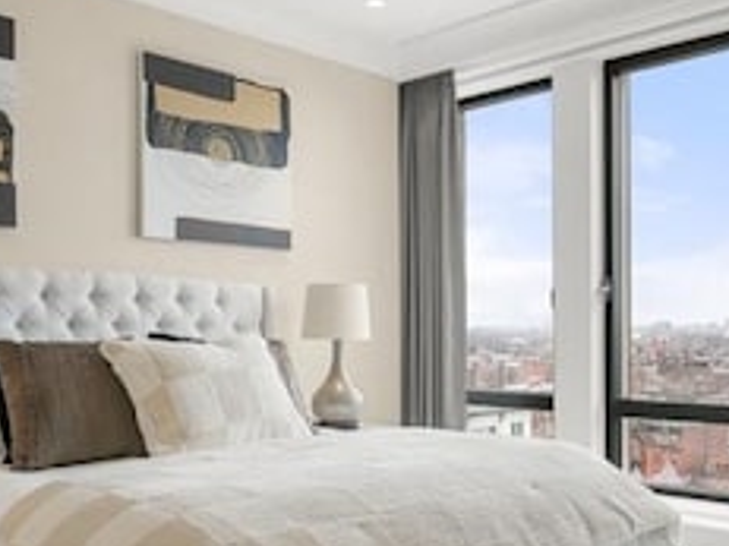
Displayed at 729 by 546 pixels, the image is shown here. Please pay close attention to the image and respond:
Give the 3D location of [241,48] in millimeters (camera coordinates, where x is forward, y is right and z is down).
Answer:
(4513, -583, -1086)

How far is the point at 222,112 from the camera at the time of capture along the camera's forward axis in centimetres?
436

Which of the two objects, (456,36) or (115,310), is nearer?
(115,310)

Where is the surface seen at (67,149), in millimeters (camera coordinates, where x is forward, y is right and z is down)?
(3845, -1211, -497)

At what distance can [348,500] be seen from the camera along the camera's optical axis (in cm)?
192

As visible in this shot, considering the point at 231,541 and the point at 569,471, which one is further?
the point at 569,471

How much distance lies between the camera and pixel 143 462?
2.60 metres

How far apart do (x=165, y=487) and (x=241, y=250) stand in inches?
101

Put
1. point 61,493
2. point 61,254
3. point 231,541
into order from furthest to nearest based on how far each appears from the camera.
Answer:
point 61,254
point 61,493
point 231,541

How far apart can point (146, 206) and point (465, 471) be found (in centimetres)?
234

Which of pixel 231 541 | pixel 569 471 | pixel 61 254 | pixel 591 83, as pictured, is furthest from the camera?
pixel 591 83

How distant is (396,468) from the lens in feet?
7.15

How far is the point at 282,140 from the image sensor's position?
4618 mm

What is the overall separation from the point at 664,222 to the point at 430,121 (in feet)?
4.80

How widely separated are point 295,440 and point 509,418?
222 cm

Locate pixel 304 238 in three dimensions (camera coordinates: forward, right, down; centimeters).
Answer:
(475, -30, -17)

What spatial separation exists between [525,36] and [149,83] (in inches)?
76.4

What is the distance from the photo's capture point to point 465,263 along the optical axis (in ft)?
16.4

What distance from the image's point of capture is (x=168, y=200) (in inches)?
163

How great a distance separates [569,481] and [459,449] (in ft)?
1.09

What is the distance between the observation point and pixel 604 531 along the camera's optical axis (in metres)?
2.29

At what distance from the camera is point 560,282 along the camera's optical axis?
4.62 meters

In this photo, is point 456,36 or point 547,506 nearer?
point 547,506
